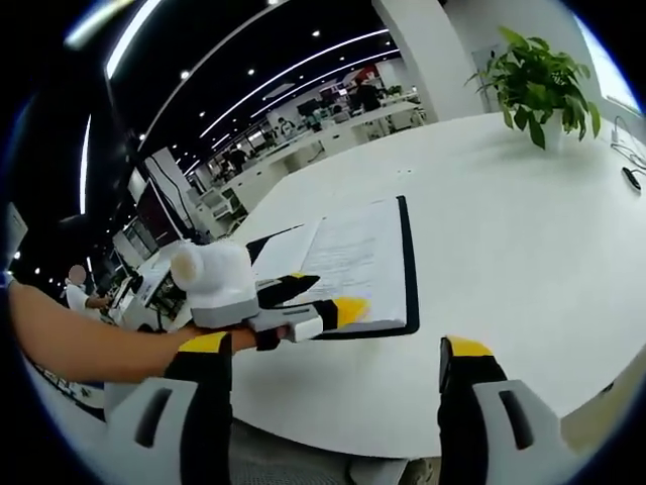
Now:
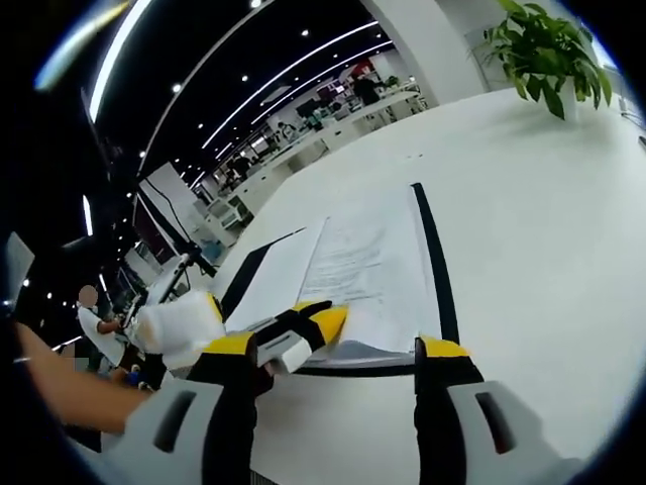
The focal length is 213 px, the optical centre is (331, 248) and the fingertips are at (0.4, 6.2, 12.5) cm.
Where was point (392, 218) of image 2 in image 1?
[378, 224]
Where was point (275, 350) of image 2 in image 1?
[291, 318]
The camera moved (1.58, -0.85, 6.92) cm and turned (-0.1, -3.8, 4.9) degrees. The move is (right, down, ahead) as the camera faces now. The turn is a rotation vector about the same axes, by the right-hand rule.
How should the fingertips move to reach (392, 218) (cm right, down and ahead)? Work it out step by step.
Match in image 1: (378, 224)
Lens distortion: small
Without the rotation = (378, 224) rotated by (0.1, 3.8, -4.9) degrees = (391, 219)
Disparity in x = 391 - 392 = -1 px, too small to triangulate
Depth ≈ 31.3 cm
Right of the camera ≈ 9.2 cm
Down from the camera ≈ -4.5 cm
From the fingertips = (right, down, depth) - fingertips = (9.2, -4.5, 31.3) - (0.4, 6.2, 12.5) = (8.8, -10.7, 18.8) cm
Between the fingers? no
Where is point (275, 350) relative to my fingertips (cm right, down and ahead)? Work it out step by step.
Match in image 1: (291, 318)
Lens distortion: too large to triangulate
Depth ≈ 16.0 cm
Right of the camera ≈ -4.7 cm
Down from the camera ≈ 8.5 cm
From the fingertips = (right, down, depth) - fingertips = (-4.7, 8.5, 16.0) - (0.4, 6.2, 12.5) = (-5.1, 2.3, 3.5) cm
Between the fingers? no
